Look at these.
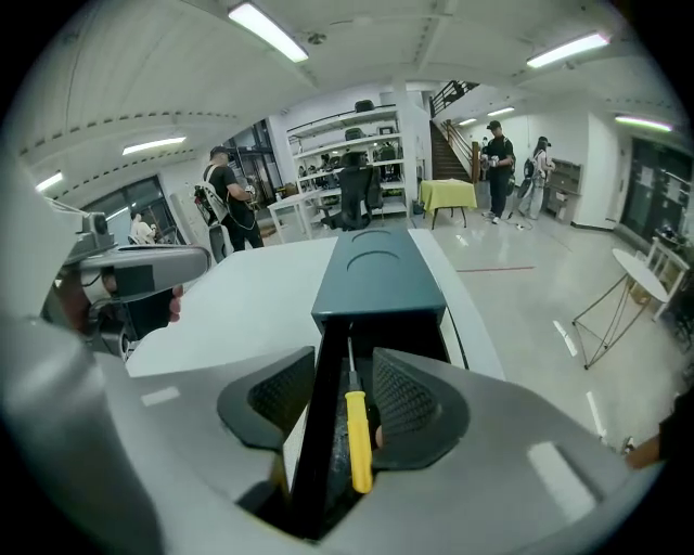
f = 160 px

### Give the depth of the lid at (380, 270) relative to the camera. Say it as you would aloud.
Twenty-two centimetres.

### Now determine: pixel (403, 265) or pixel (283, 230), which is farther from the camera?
Pixel (283, 230).

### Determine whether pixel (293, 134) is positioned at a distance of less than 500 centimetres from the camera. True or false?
True.

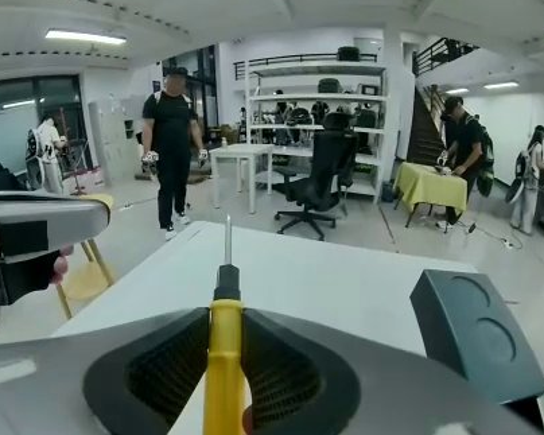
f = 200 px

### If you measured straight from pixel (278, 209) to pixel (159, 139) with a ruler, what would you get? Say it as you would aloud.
One hundred sixty-three centimetres.

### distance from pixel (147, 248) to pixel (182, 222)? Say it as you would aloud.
Fifty-six centimetres.

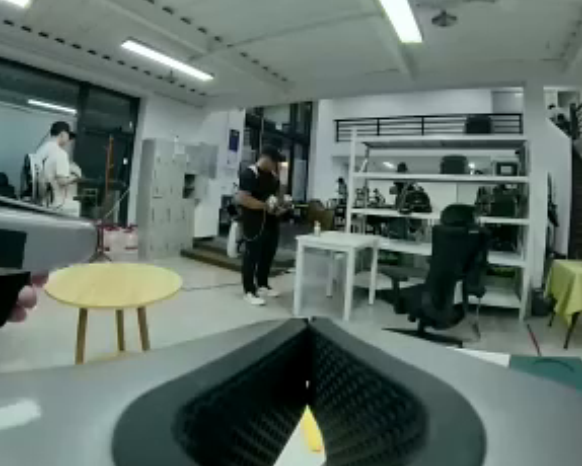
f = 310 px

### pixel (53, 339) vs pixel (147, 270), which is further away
Pixel (53, 339).

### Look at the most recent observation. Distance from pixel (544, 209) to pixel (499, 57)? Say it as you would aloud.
One hundred eighty-four centimetres.

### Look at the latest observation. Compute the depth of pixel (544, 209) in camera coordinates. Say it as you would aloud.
Two hundred seventy centimetres.

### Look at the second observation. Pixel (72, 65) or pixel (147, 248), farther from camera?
Pixel (72, 65).

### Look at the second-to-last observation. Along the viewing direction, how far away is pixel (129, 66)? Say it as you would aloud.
Three hundred thirty-four centimetres.

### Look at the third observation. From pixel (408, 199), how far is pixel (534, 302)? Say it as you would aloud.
One hundred seventy-nine centimetres.

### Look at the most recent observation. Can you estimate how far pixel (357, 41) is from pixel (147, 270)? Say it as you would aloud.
Three hundred five centimetres.

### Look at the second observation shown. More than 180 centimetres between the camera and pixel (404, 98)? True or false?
True.

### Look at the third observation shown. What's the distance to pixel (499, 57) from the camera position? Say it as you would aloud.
Two hundred seventy-one centimetres.

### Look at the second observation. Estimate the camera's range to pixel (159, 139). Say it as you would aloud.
One hundred fifty-nine centimetres.

